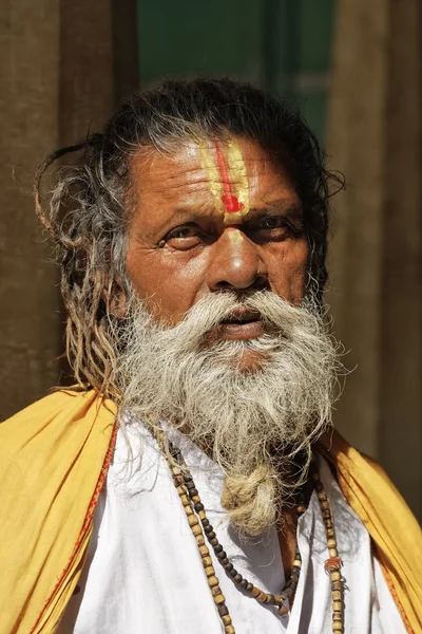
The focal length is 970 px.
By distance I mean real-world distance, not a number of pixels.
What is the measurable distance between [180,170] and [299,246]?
0.35 meters

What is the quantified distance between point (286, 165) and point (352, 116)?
190 centimetres

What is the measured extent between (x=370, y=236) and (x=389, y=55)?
2.49 ft

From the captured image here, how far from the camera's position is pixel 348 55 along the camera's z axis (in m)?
4.20

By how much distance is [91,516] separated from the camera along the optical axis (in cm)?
200

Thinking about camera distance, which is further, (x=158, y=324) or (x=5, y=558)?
(x=158, y=324)

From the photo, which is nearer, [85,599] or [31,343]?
[85,599]

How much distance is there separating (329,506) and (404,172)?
216cm

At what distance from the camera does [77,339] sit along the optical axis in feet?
7.86

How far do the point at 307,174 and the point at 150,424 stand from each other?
0.82 meters

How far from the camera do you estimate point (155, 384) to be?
227cm

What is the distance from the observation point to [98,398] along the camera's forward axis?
2.24 m

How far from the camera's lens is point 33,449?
204 cm

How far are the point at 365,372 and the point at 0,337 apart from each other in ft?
7.07

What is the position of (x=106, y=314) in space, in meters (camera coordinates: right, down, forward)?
(-0.26, -0.01, 2.43)

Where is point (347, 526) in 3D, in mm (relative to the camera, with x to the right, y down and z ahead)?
(332, 509, 2365)

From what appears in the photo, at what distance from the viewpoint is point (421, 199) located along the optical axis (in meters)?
4.18

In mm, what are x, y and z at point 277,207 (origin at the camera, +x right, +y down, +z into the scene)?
(161, -262, 2334)

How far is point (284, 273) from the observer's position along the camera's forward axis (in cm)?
233

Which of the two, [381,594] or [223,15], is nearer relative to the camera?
[381,594]

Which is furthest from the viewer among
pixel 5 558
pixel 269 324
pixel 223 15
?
pixel 223 15

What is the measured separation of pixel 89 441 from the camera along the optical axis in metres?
2.11

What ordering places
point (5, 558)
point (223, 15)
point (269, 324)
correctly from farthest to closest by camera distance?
1. point (223, 15)
2. point (269, 324)
3. point (5, 558)
